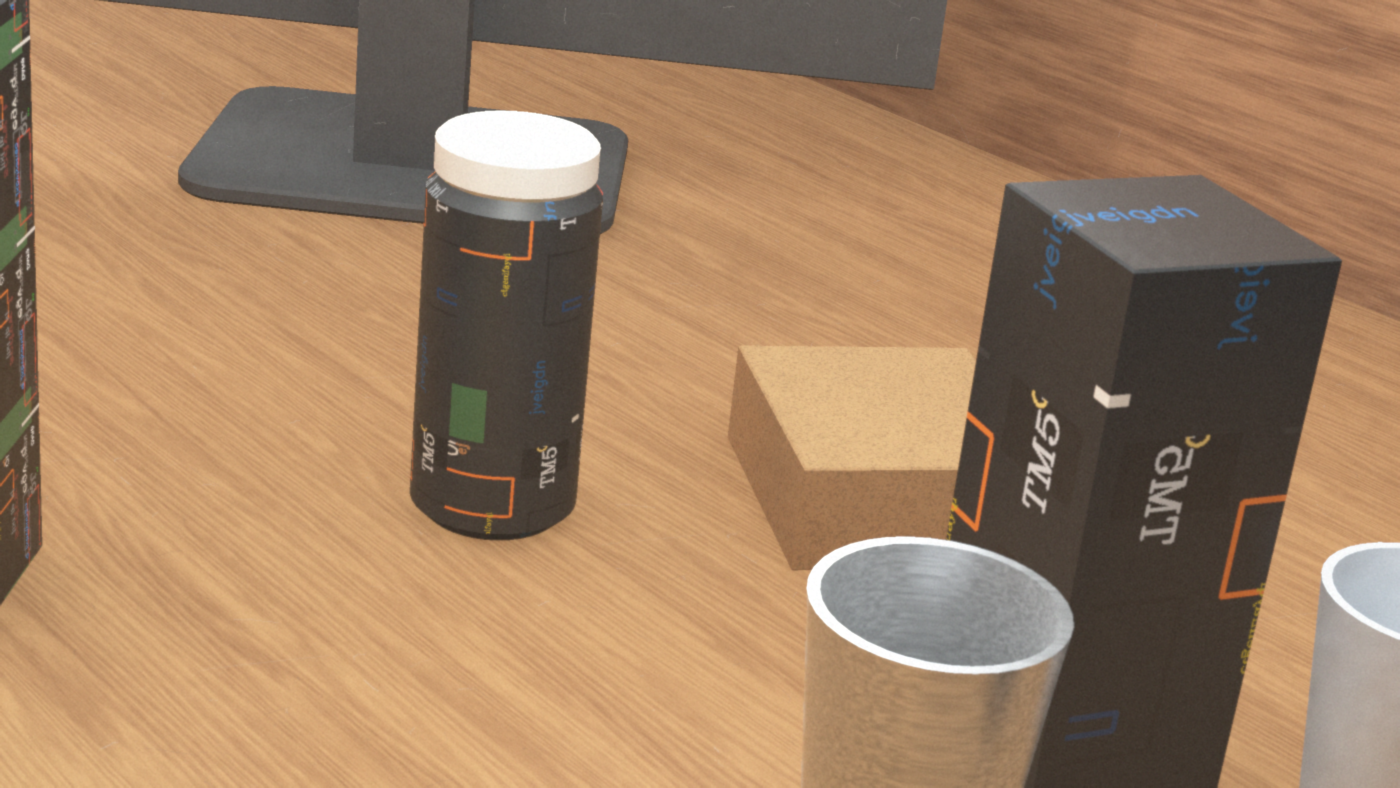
<question>What depth does the camera see the box at x=1141, y=452 at? Answer in a sentence.</question>
<answer>The camera is separated from the box at x=1141, y=452 by 610 mm.</answer>
<question>Estimate how far from the lens pixel x=1007, y=704 is. Answer in a sentence.</question>
<answer>By my estimate, pixel x=1007, y=704 is 554 mm from the camera.</answer>
<question>Estimate the true distance between the box at x=1141, y=452 and the monitor at x=431, y=83. Answer in a sentence.</question>
<answer>Going straight from the box at x=1141, y=452 to the monitor at x=431, y=83 covers 603 mm.</answer>
<question>is the jar at x=505, y=323 further away than 400 mm from cam
Reply YES or NO.</question>
<answer>YES</answer>
